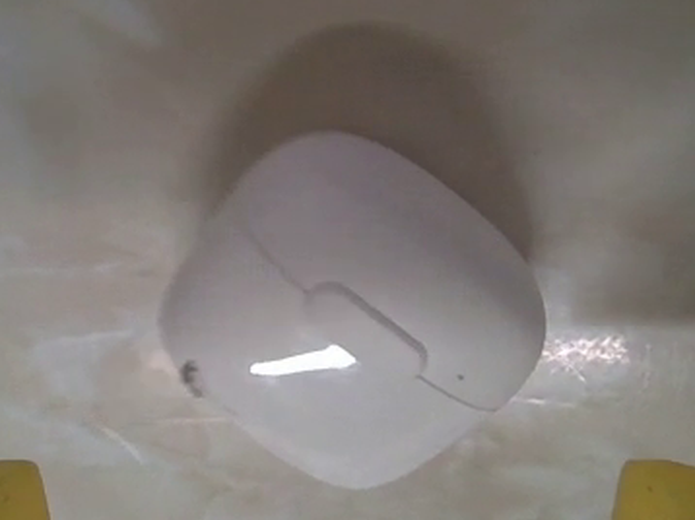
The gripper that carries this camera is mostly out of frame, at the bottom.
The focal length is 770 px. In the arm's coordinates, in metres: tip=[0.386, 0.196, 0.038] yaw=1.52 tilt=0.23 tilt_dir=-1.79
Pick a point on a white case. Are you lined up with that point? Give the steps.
White case: pixel (356, 309)
Spot straight below the gripper: (345, 451)
Offset right in the image ≈ 0.001 m
Offset up in the image ≈ 0.022 m
Image right, in the arm's axes = (cos(yaw), sin(yaw)) = (cos(1.52), sin(1.52)) = (0.051, 0.999)
Image up, in the arm's axes = (-sin(yaw), cos(yaw)) = (-0.999, 0.051)
Move = offset right · image right + offset up · image up = 0.001 · (0.051, 0.999) + 0.022 · (-0.999, 0.051) = (-0.022, 0.002) m
Target = tip + move = (0.386, 0.196) + (-0.022, 0.002) = (0.364, 0.198) m
Distance to move = √((-0.022)² + 0.002²) = 0.022 m
Lined up (within 0.02 m)? 0.022 ≥ 0.02, so no
